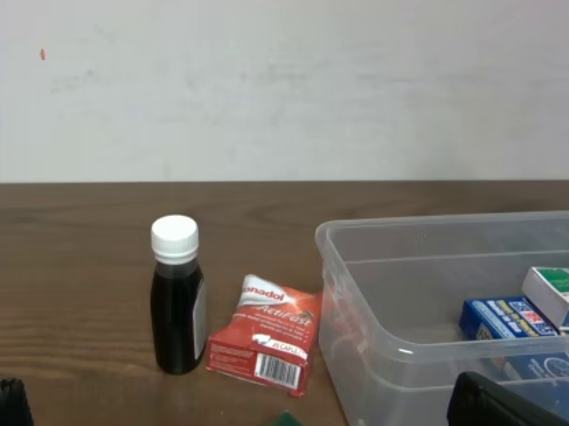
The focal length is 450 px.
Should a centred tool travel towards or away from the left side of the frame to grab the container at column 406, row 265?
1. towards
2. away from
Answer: 2
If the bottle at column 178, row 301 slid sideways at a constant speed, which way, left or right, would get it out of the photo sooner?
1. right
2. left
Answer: 2
